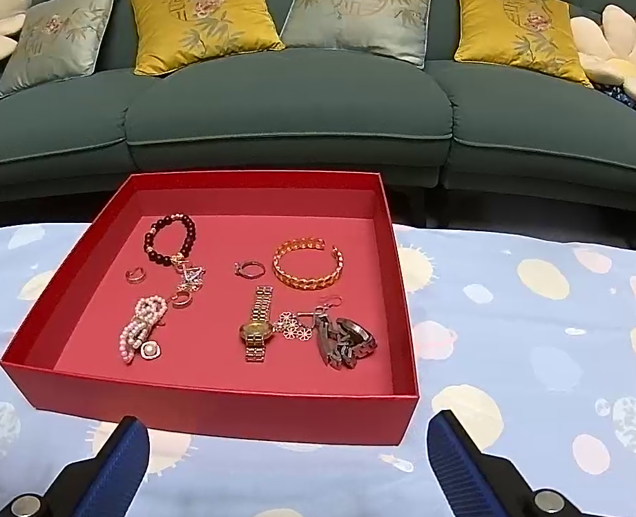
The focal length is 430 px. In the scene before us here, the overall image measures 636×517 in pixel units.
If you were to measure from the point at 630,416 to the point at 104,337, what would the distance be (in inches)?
15.13

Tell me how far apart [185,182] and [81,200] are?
0.975m

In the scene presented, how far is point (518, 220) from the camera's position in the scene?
3.634ft

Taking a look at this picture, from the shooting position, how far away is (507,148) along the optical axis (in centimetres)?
82.3

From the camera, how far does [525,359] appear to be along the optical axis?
0.880 feet

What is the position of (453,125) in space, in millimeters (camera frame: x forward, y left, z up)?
(833, -285, 282)

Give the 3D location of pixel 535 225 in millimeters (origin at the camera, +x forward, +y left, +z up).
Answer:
(1109, -626, 107)

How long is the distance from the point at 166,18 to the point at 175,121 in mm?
481

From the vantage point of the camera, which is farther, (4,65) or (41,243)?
(4,65)

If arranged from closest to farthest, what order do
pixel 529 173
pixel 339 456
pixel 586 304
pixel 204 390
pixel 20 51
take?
1. pixel 204 390
2. pixel 339 456
3. pixel 586 304
4. pixel 529 173
5. pixel 20 51

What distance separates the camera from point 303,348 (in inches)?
10.94

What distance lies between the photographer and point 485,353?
0.273 metres

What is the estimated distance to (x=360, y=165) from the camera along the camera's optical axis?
2.920 ft

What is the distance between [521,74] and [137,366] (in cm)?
112.0

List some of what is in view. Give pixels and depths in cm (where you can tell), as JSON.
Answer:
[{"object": "bangle", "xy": [309, 265]}, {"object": "red box", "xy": [215, 405], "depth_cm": 19.8}, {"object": "table", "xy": [561, 405], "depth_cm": 23.7}, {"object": "gold watch", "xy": [256, 326], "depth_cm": 28.1}]

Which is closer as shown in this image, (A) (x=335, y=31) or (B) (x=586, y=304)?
(B) (x=586, y=304)

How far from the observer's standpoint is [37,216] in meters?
1.159

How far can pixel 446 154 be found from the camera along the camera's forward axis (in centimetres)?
86.9
